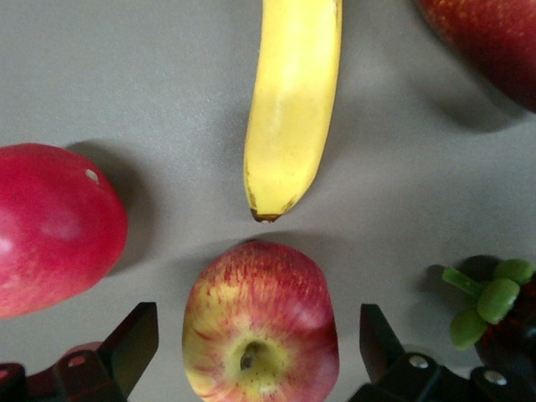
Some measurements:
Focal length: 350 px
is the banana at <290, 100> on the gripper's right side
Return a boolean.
True
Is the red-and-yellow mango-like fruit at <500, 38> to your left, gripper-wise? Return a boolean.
False
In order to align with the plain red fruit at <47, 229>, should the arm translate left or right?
Left.
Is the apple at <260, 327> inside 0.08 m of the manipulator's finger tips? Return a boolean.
True
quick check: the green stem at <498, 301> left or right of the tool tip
Right.
